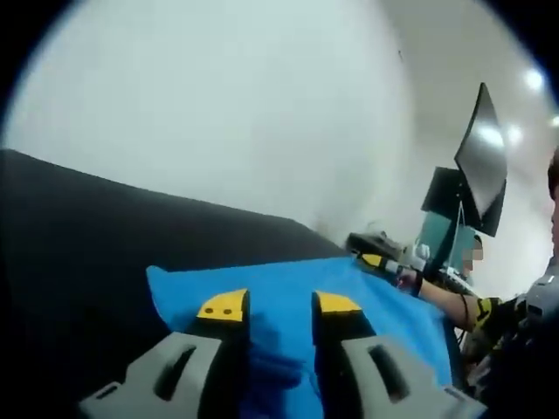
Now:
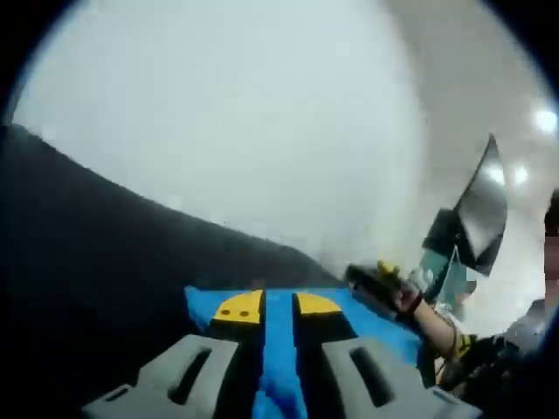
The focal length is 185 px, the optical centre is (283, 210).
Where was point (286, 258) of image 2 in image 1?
[279, 228]
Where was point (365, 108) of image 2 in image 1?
[348, 66]
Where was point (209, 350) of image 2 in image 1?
on the gripper
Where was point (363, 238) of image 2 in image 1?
[361, 203]
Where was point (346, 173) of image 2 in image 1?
[335, 133]
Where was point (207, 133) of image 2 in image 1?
[176, 101]
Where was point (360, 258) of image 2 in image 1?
[359, 225]
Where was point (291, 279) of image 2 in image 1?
[286, 250]
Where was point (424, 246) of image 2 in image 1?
[424, 209]
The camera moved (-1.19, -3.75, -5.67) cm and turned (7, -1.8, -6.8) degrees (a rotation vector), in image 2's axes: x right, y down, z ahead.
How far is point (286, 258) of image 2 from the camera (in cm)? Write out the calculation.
Match in image 1: (279, 228)
Lens distortion: small
With the camera's turn undone = (279, 228) rotated by (-7, 1.8, 6.8) degrees = (281, 251)
Shift in y = 251 - 258 = -7 px, too small to triangulate
Estimated depth ≈ 55.0 cm
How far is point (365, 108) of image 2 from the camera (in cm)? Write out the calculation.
Match in image 1: (348, 66)
Lens distortion: too large to triangulate
Estimated depth ≈ 68.4 cm
